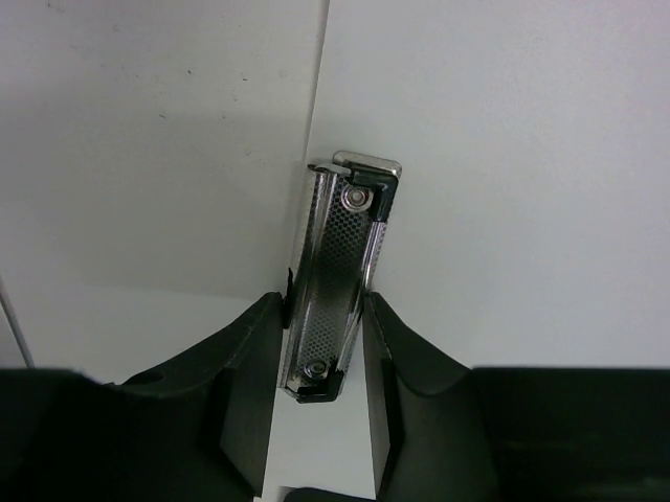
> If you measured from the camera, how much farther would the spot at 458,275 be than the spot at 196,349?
About 5.1 centimeters further away.
